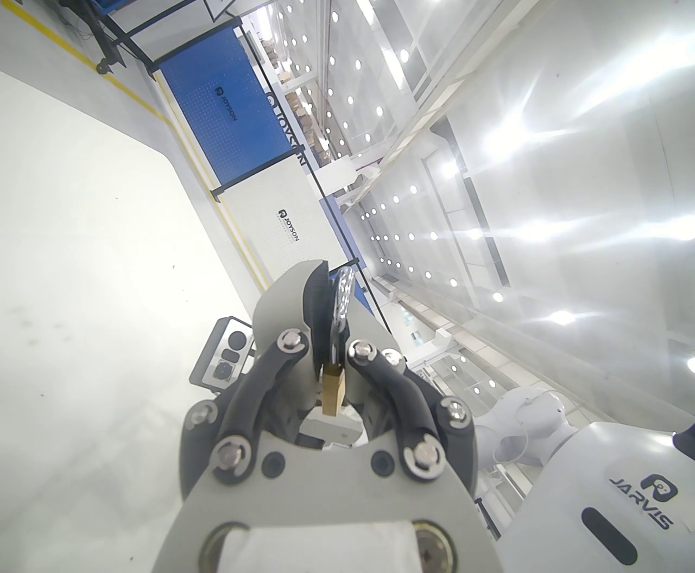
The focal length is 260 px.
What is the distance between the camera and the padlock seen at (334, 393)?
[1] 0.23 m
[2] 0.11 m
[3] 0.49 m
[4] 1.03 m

[2] 0.11 m

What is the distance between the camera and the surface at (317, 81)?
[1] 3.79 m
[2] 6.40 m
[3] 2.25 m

[2] 6.40 m

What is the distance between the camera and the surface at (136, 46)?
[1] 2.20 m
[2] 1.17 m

[1] 2.20 m

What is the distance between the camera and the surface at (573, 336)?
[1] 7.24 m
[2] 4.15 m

[2] 4.15 m

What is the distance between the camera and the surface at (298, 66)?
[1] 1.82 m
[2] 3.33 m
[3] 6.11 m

[3] 6.11 m

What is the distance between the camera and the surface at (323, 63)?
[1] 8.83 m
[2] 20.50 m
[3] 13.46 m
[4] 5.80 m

[4] 5.80 m

